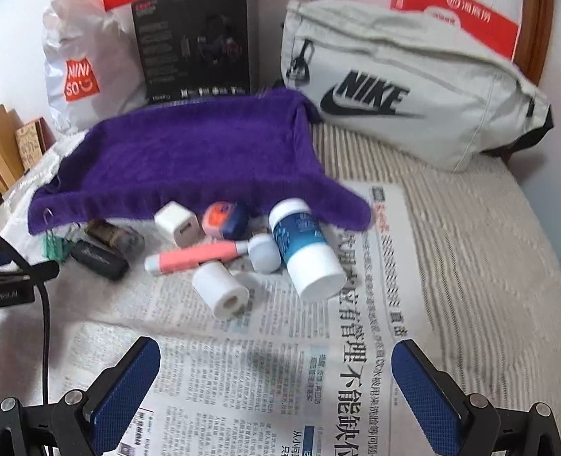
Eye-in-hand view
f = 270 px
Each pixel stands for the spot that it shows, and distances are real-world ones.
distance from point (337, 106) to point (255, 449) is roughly 38.5 centimetres
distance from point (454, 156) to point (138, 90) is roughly 55.9 centimetres
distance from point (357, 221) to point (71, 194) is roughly 29.8 centimetres
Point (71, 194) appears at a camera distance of 23.4 centimetres.
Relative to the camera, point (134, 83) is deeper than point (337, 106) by 8.2 centimetres.
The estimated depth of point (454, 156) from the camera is 30.0 centimetres.
